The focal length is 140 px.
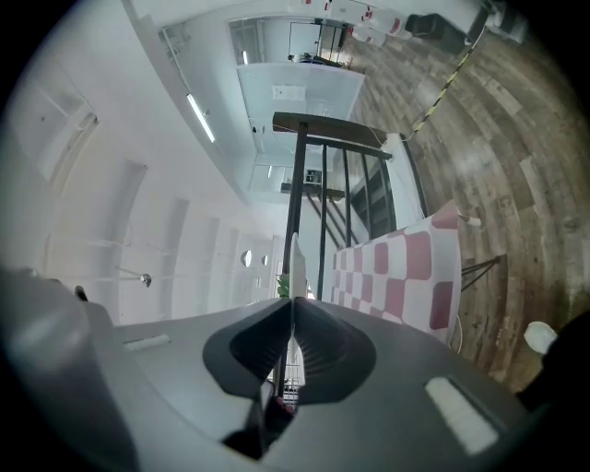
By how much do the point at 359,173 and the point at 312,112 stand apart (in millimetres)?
1956

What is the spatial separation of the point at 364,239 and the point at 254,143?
398.7 cm

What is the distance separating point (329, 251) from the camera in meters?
2.38

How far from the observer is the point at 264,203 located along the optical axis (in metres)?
3.77

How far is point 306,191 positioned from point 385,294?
252.6 centimetres

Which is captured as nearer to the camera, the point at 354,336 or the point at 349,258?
the point at 354,336

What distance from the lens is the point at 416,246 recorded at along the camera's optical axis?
23.9 cm

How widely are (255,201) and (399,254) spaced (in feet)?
12.68

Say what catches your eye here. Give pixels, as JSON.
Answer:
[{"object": "plate", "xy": [296, 264]}]

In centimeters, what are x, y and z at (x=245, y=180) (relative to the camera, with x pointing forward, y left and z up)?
(392.9, 150.7, 159.3)

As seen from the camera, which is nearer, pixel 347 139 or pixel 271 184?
pixel 347 139

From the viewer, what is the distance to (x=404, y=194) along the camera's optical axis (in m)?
1.03

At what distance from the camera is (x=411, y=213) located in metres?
0.94

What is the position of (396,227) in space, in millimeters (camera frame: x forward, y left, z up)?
(1122, -931, 53)

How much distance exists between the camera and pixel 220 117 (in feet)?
8.81

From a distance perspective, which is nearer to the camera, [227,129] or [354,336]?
[354,336]

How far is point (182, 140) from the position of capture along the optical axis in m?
1.26

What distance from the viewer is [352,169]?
2.60m
